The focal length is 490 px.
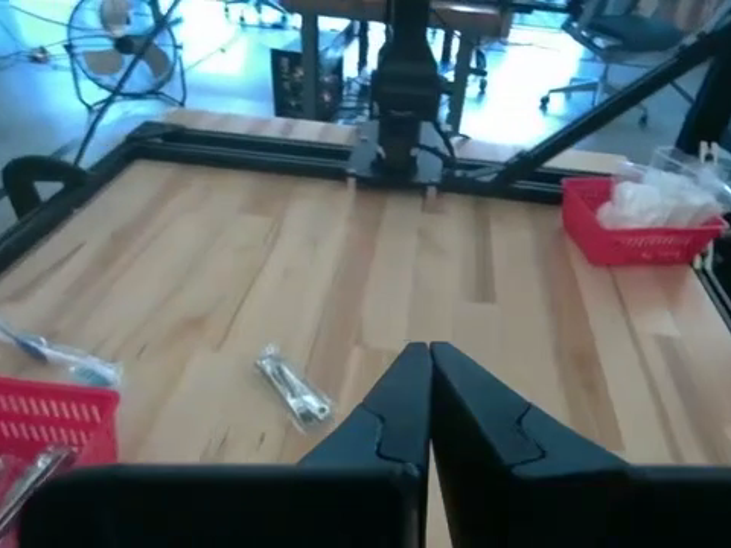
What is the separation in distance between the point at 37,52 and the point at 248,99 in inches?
65.67

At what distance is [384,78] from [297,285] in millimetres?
262

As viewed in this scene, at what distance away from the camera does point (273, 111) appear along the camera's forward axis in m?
2.854

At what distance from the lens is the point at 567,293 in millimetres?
504

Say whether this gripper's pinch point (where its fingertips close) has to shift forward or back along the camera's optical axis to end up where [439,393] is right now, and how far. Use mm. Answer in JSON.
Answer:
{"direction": "back", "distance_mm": 24}

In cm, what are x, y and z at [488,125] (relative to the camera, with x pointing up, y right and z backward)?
(85.5, 70.8, -281.5)

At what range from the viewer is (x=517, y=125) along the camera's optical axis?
2823 mm

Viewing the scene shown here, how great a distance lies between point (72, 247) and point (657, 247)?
2.088 feet

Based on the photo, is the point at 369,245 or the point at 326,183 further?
the point at 326,183

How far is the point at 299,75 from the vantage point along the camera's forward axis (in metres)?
2.348

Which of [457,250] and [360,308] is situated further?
[457,250]

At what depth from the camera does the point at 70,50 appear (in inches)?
117.91

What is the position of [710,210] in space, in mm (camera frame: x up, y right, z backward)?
(69, 377, -517)

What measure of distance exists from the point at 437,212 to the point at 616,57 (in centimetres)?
299.6

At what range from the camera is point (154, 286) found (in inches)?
19.44

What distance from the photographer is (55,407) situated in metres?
0.333

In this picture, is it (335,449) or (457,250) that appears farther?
(457,250)

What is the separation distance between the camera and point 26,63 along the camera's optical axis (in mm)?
3502

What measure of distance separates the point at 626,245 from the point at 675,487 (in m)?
0.564

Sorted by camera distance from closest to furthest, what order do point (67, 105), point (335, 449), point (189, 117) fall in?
point (335, 449), point (189, 117), point (67, 105)

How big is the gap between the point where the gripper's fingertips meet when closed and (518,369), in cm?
34.0

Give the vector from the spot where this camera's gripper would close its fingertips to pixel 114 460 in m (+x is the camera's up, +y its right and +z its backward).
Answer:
(-0.109, -0.188, -0.236)

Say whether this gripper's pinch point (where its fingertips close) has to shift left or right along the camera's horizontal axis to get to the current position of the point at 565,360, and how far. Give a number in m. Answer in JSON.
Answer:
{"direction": "right", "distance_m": 0.163}

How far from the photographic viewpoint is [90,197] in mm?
619

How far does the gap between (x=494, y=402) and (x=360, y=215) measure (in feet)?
1.786

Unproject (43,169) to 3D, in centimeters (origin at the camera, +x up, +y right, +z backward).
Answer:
(12.4, -38.2, -60.2)

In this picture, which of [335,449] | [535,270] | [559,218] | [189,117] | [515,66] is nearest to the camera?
[335,449]
